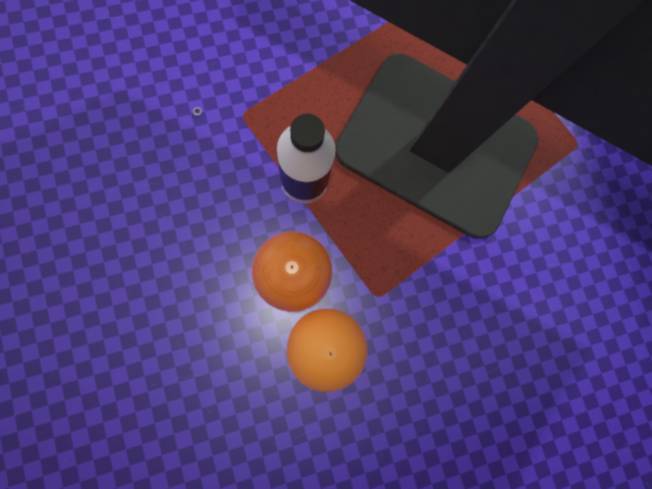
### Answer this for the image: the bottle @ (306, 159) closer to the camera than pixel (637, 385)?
Yes

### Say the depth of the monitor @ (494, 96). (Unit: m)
The camera is 0.319 m from the monitor @ (494, 96).

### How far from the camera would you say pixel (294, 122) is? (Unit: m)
That's 0.331 m.

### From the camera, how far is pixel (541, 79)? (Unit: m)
Estimated at 0.282 m.

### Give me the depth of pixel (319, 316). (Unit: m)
It's 0.380 m away.

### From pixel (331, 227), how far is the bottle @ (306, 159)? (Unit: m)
That's roughly 0.123 m.

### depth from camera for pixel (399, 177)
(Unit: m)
Depth: 0.462 m.

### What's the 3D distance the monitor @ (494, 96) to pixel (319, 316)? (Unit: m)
That's roughly 0.249 m.

